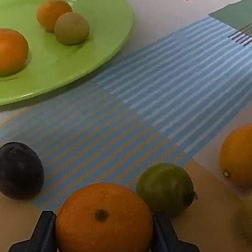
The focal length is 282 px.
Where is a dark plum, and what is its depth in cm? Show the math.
Location: (18, 169)
Endpoints: (18, 142), (18, 200)
Apparent size = 200 - 142 = 58 px
Real size: about 3.0 cm
Depth = focal length * real size / apparent size = 282 * 3.0 / 58 = 14.6 cm
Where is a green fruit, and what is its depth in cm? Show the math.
Location: (165, 189)
Endpoints: (149, 166), (183, 210)
Apparent size = sqrt((183 - 149)^2 + (210 - 166)^2) = 56 px
Real size: about 2.6 cm
Depth = focal length * real size / apparent size = 282 * 2.6 / 56 = 13.1 cm
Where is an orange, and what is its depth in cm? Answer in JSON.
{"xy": [104, 228], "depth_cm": 9.8}
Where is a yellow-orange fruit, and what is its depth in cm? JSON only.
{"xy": [248, 154], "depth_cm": 13.0}
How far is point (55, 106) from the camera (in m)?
0.188
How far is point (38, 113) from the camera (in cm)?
18.5
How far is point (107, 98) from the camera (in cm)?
19.1
